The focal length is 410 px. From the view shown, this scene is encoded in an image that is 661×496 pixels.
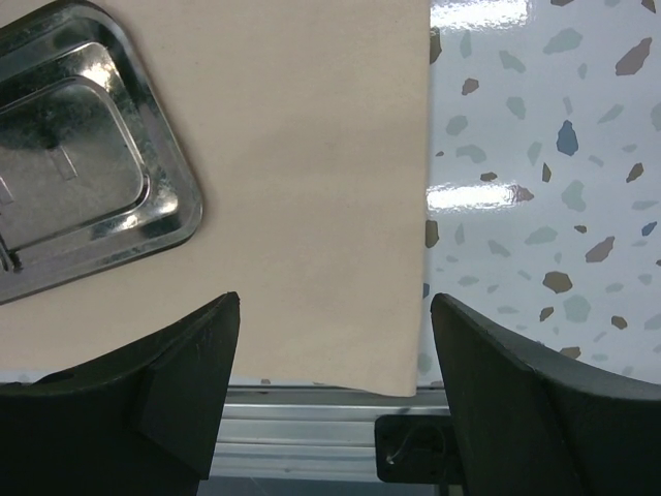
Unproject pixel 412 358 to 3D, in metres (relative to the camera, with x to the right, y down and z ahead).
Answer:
(0.057, 0.079, 0.312)

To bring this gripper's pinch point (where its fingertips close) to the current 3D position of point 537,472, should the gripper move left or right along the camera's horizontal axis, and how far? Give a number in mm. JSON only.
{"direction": "right", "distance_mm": 37}

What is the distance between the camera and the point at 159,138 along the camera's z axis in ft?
0.893

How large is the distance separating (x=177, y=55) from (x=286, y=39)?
0.071 m

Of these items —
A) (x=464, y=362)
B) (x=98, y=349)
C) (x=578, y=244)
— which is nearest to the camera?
(x=464, y=362)

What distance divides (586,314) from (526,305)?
44mm

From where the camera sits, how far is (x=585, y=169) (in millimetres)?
258

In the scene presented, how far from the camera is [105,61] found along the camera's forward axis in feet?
0.847

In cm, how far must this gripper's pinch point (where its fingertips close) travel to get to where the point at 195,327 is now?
5.6

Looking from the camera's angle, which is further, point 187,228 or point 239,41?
point 187,228

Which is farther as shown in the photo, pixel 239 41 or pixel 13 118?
pixel 13 118

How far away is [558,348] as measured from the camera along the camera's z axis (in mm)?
308

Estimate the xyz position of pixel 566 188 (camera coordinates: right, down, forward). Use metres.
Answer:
(0.149, -0.043, 0.263)

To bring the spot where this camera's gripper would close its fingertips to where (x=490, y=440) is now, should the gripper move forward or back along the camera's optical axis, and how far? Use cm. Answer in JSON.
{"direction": "back", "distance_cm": 5.5}

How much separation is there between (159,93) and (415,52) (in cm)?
16.6

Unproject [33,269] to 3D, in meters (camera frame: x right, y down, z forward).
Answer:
(-0.246, 0.012, 0.323)

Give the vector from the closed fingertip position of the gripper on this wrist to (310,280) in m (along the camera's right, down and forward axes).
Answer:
(-0.020, 0.002, 0.155)

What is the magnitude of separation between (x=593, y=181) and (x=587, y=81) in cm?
6.2

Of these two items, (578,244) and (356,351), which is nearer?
(578,244)

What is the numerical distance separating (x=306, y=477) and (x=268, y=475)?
0.038 m

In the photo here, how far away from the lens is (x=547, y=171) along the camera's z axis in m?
0.261

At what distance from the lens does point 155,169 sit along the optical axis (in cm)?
28.1

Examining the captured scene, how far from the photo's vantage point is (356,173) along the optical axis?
0.272 meters

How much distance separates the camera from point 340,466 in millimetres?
375

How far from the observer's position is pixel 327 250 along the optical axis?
29.4 centimetres

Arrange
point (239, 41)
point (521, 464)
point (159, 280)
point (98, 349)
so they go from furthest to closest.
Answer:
point (98, 349) > point (159, 280) > point (239, 41) > point (521, 464)

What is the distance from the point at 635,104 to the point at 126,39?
31.5 centimetres
